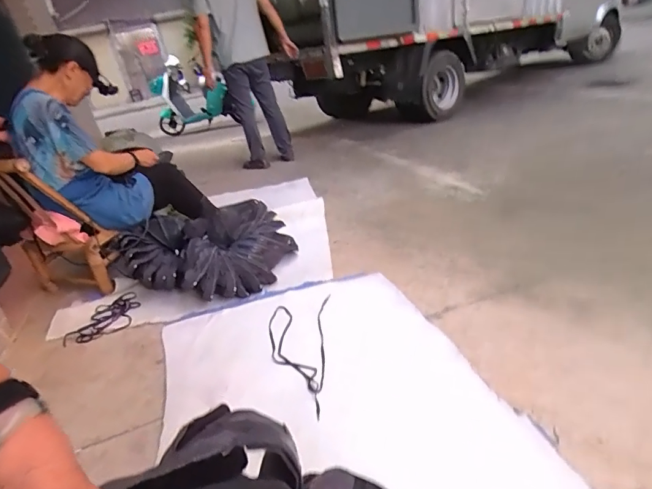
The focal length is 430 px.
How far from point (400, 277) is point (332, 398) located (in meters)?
0.638

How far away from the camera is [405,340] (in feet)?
3.944

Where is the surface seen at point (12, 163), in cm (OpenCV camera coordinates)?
(-101.3, -26.2, 138.5)

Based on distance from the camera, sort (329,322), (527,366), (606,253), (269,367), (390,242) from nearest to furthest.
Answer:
(527,366) → (269,367) → (329,322) → (606,253) → (390,242)

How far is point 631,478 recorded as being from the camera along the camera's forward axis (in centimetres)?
79.6

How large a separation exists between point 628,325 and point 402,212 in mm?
1107

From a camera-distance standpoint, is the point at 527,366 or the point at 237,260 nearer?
the point at 527,366

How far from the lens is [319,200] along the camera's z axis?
214.8 centimetres

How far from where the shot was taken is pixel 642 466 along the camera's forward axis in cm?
80.9

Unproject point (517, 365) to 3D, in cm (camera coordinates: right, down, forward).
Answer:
(48.5, 30.7, 108.6)

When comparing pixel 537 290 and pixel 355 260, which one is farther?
pixel 355 260

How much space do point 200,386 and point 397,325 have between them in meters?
0.591

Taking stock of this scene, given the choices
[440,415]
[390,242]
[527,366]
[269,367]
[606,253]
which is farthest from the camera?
[390,242]

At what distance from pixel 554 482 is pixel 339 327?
2.229 ft

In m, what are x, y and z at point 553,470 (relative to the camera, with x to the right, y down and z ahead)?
(0.428, 0.425, 0.808)

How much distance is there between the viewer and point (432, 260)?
1.663 meters

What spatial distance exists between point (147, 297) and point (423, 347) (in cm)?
107.0

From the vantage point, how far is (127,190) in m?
1.732

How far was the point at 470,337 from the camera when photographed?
120.2cm

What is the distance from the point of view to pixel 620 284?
4.392ft

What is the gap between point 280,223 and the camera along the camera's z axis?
1794 mm

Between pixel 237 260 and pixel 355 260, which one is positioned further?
pixel 355 260

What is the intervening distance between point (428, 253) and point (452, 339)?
0.560 m
